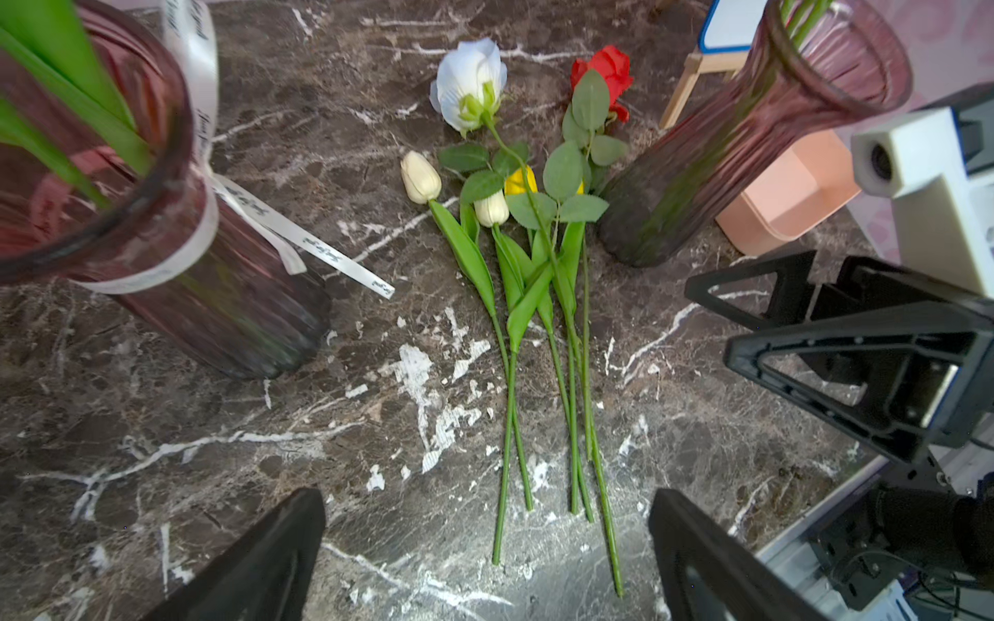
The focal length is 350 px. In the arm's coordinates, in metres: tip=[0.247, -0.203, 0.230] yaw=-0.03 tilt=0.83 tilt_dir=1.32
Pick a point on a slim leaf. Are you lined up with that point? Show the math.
Slim leaf: at (467, 156)
Going straight down, the gripper lands at: (425, 460)
Error right in the image ≈ 0.027 m
Error up in the image ≈ 0.279 m
Image right, in the arm's axes = (cos(yaw), sin(yaw)) = (cos(-0.03), sin(-0.03)) = (1.000, -0.030)
Image up, in the arm's axes = (-sin(yaw), cos(yaw)) = (0.030, 1.000)
Move = error right · image right + error up · image up = 0.027 · (1.000, -0.030) + 0.279 · (0.030, 1.000) = (0.035, 0.278) m
Goal = tip + move = (0.247, -0.203) + (0.035, 0.278) = (0.282, 0.075) m
Distance to move = √(0.035² + 0.278²) = 0.280 m
Lined up (within 0.02 m)? 0.280 ≥ 0.02, so no
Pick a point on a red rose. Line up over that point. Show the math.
Red rose: at (609, 61)
Going straight down, the gripper lands at: (425, 460)
Error right in the image ≈ 0.175 m
Error up in the image ≈ 0.387 m
Image right, in the arm's axes = (cos(yaw), sin(yaw)) = (cos(-0.03), sin(-0.03)) = (1.000, -0.030)
Image up, in the arm's axes = (-sin(yaw), cos(yaw)) = (0.030, 1.000)
Move = error right · image right + error up · image up = 0.175 · (1.000, -0.030) + 0.387 · (0.030, 1.000) = (0.187, 0.382) m
Goal = tip + move = (0.247, -0.203) + (0.187, 0.382) = (0.434, 0.179) m
Distance to move = √(0.187² + 0.382²) = 0.425 m
Lined up before moving (within 0.02 m)? 0.425 ≥ 0.02, so no
